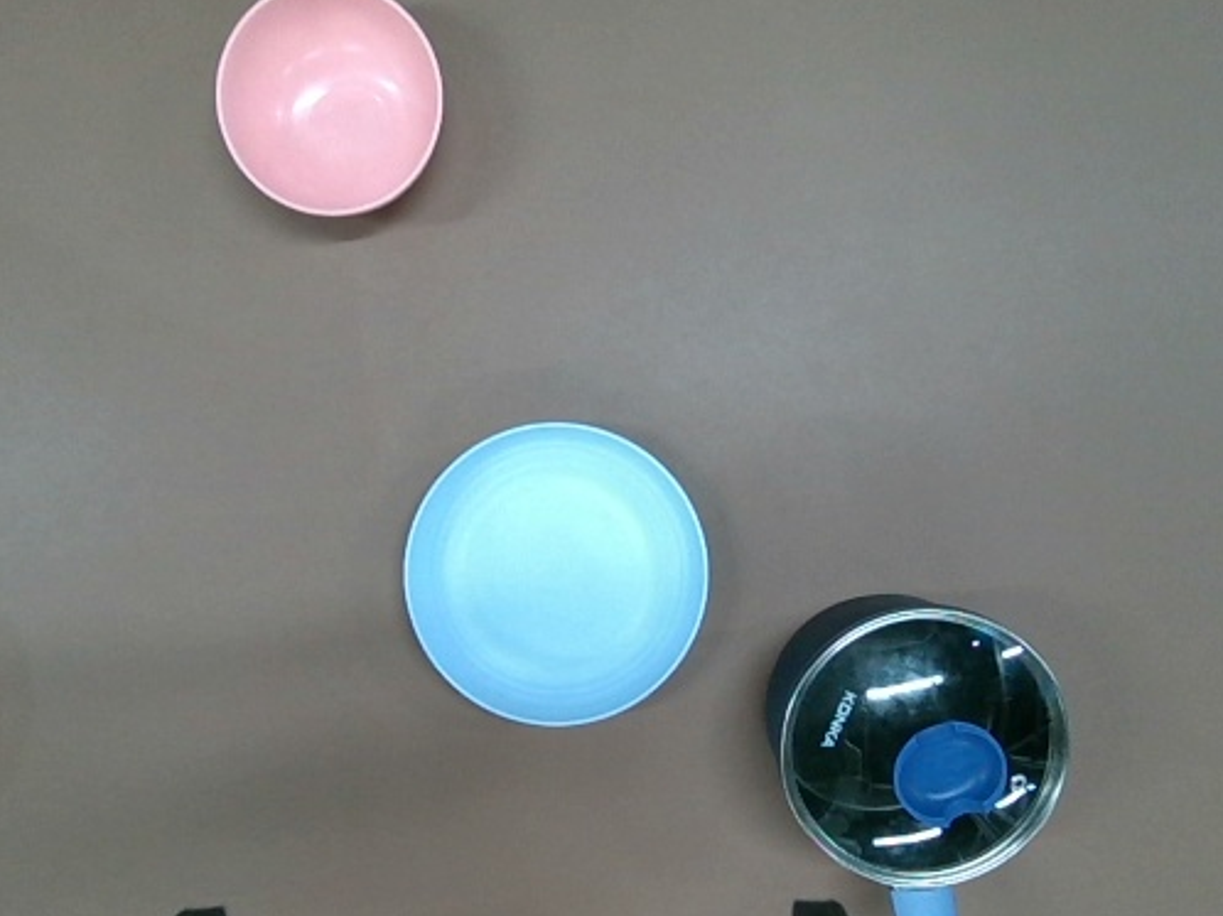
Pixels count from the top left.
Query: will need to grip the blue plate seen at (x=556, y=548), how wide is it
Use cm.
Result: 19.8 cm
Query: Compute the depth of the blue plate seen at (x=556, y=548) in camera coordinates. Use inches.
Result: 25.3 in
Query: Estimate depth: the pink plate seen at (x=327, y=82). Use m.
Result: 0.603 m
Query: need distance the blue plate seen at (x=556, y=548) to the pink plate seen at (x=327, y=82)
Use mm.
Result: 334 mm
